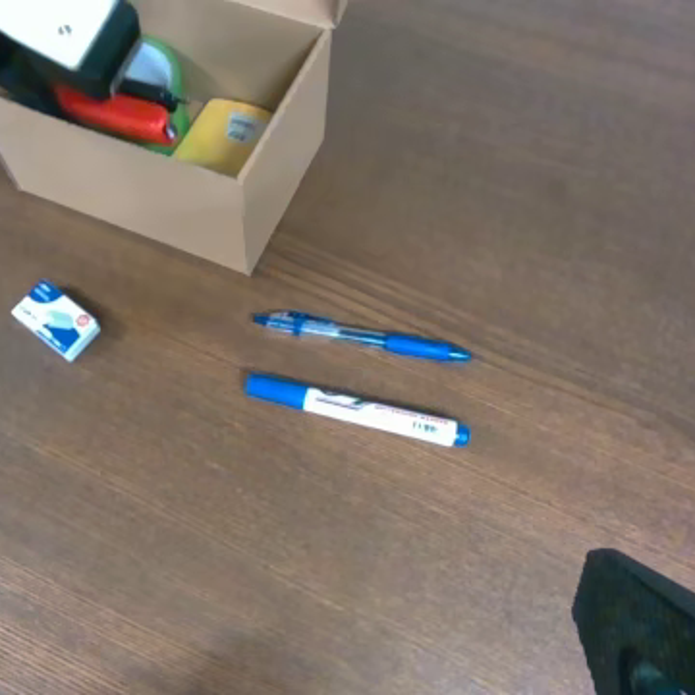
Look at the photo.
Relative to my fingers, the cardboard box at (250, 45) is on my left.
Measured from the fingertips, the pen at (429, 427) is 0.299 metres away.
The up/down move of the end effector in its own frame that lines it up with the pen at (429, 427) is 0.131 metres down.
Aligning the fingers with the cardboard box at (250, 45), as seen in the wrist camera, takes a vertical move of 0.081 metres up.
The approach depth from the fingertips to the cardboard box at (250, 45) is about 0.404 metres.
